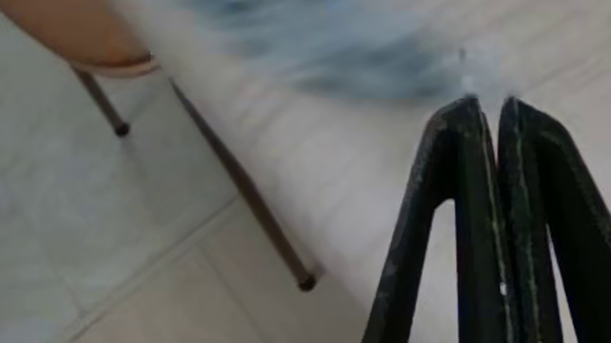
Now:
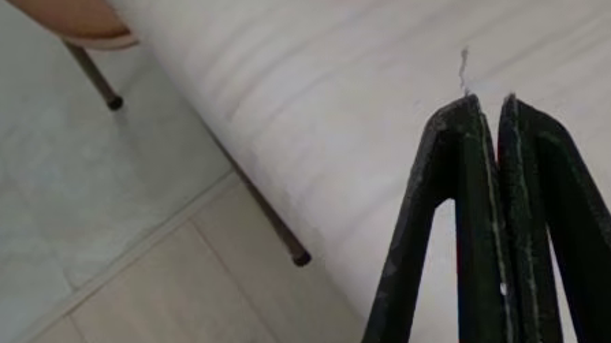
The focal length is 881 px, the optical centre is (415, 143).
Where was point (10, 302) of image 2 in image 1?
[16, 327]
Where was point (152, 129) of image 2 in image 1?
[159, 155]
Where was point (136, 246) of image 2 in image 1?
[142, 271]
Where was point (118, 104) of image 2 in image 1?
[125, 131]
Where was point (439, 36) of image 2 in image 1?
[454, 66]
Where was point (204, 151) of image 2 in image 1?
[210, 177]
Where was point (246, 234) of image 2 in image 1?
[252, 259]
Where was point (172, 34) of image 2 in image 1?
[199, 64]
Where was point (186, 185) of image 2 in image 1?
[192, 211]
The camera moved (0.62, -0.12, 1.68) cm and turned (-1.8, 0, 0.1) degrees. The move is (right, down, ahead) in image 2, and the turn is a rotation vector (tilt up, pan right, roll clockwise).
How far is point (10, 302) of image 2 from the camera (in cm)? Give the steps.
In image 1: (16, 327)
Lens distortion: small
With the camera's turn undone = (16, 327) rotated by (1.8, 0, -0.1) degrees = (19, 299)
Parallax in x = 19 − 10 = 9 px, too small to triangulate
Depth by eye ≈ 128.3 cm
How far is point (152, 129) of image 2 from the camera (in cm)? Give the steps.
In image 1: (159, 155)
Lens distortion: small
With the camera's turn undone = (159, 155) rotated by (1.8, 0, -0.1) degrees = (159, 128)
Parallax in x = 159 − 152 = 7 px, too small to triangulate
Depth by eye ≈ 136.0 cm
